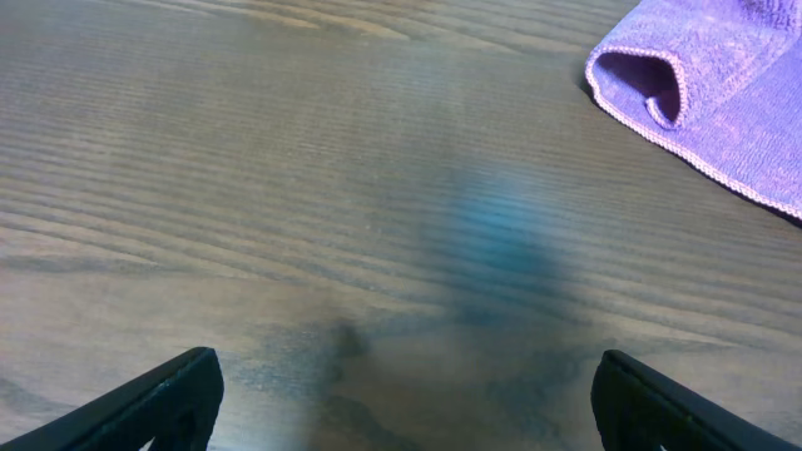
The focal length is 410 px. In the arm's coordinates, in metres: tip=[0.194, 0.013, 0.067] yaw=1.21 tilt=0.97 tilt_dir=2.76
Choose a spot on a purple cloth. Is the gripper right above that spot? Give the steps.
Purple cloth: at (694, 68)
Where the gripper would land: (392, 406)
Error right in the picture ≈ 0.157 m
Error up in the picture ≈ 0.164 m
Picture right, in the arm's axes = (cos(yaw), sin(yaw)) = (cos(1.21), sin(1.21)) = (0.353, 0.936)
Picture up, in the arm's axes = (-sin(yaw), cos(yaw)) = (-0.936, 0.353)
Move = error right × picture right + error up × picture up = 0.157 × (0.353, 0.936) + 0.164 × (-0.936, 0.353) = (-0.098, 0.205) m
New position = tip + move = (0.194, 0.013) + (-0.098, 0.205) = (0.096, 0.218) m
Length of the move = √((-0.098)² + 0.205²) = 0.227 m
Lined up (within 0.02 m)? 0.227 ≥ 0.02, so no
